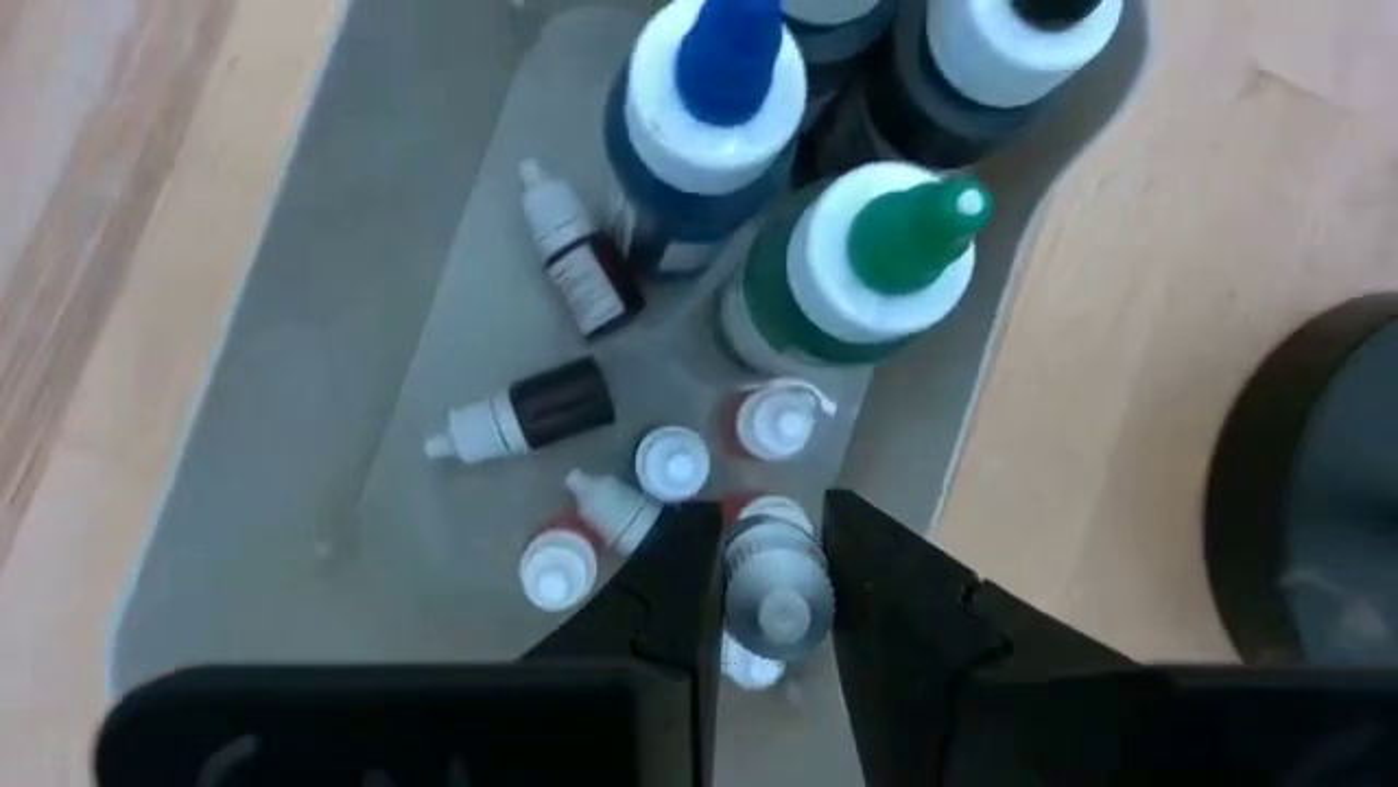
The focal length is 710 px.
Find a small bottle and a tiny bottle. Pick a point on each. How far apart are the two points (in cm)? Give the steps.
Small bottle: pixel (551, 407), depth ≈ 17.6 cm
Tiny bottle: pixel (671, 451), depth ≈ 16.0 cm
Difference in the image plane ≈ 3.2 cm
Depth difference = 17.6 - 16.0 = 1.6 cm
Distance = sqrt(difference in the image plane^2 + depth difference^2) = sqrt(3.2^2 + 1.6^2) = 3.6 cm
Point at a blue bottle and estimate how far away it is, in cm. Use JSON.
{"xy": [706, 101], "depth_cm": 10.1}
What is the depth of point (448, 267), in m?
0.192
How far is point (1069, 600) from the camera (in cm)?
21.5
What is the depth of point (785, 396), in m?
0.163
